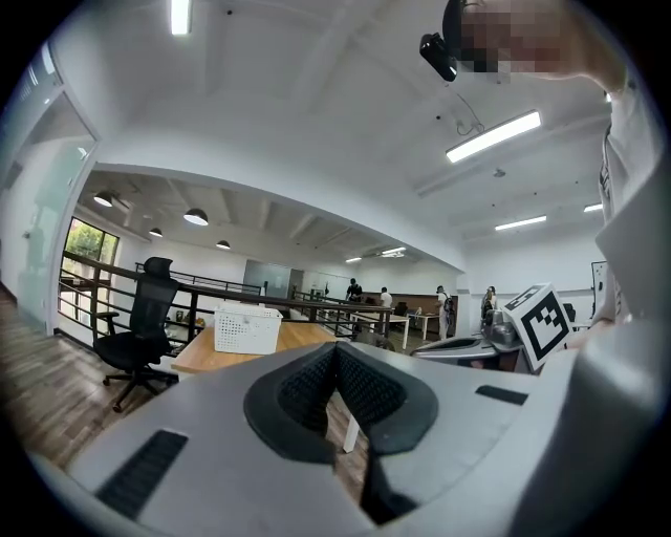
Input: Which lies at a shorter distance from the camera: the point at column 255, row 335 or the point at column 350, row 156?
1) the point at column 255, row 335 2) the point at column 350, row 156
Output: 1
Input: Report the depth value at the basket @ column 246, row 327.
1) 1.2 feet 2) 2.3 feet 3) 4.2 feet 4) 0.7 feet
Output: 2
Input: In terms of depth, which comes first from the camera: the point at column 287, row 147 or the point at column 430, row 308?
1) the point at column 430, row 308 2) the point at column 287, row 147
Output: 2
Input: Looking at this photo, what's the depth of the point at column 341, row 216?
1) 6.8 feet 2) 12.1 feet
Output: 1
Input: Along the camera's viewing axis, how much farther is the point at column 316, row 258 than the point at column 344, row 180?
1) 10.4 feet 2) 37.4 feet 3) 24.4 feet 4) 16.0 feet
Output: 4
